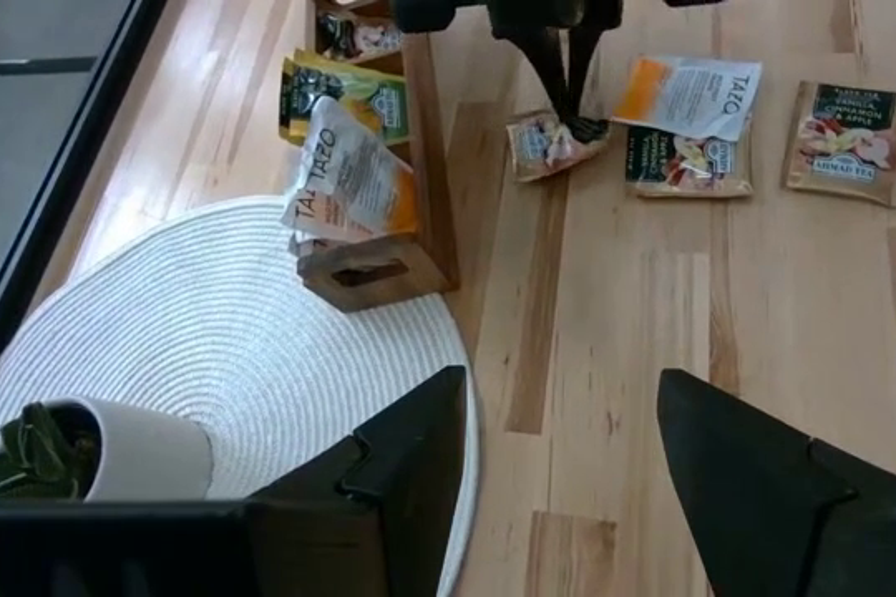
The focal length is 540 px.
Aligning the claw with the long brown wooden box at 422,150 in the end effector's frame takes 2.8in to the left and 1.2in up.
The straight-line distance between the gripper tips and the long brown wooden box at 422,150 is 10.0in.
